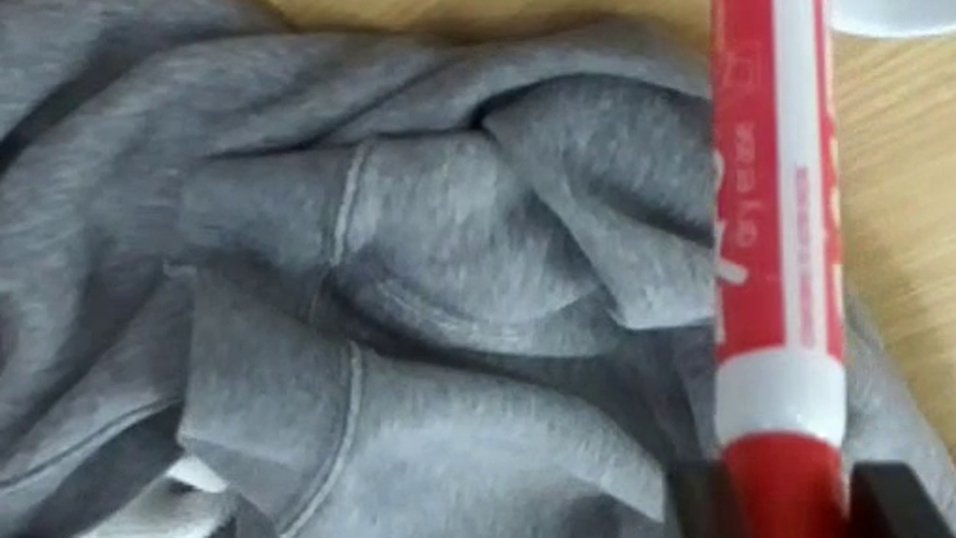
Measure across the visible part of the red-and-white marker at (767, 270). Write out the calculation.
Real size ≈ 1.6 cm
Edge pixels: (718, 271), (842, 270)
Size in pixels = sqrt((842 - 718)^2 + (271 - 270)^2) = 124 px
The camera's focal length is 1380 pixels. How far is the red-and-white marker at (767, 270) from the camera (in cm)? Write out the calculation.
Depth = focal length * real size / size in pixels = 1380 * 1.6 / 124 = 17.8 cm
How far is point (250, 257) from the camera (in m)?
0.380
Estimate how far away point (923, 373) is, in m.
0.482
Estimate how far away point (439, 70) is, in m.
0.363
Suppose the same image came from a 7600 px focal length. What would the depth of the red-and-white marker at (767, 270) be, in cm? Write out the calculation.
Depth = focal length * real size / size in pixels = 7600 * 1.6 / 124 = 98.1 cm
